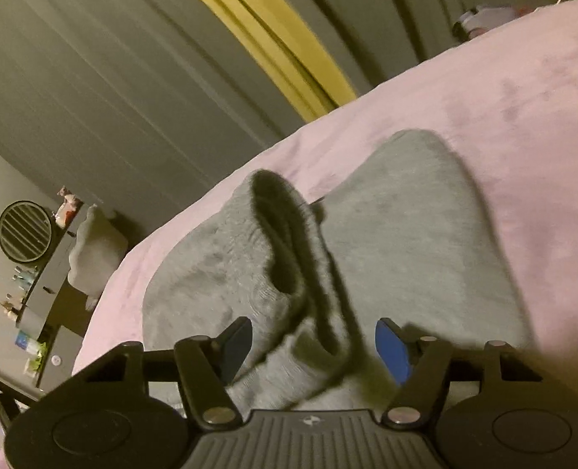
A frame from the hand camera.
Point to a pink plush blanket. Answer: x=560, y=112
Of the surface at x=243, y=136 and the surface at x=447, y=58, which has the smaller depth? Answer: surface at x=447, y=58
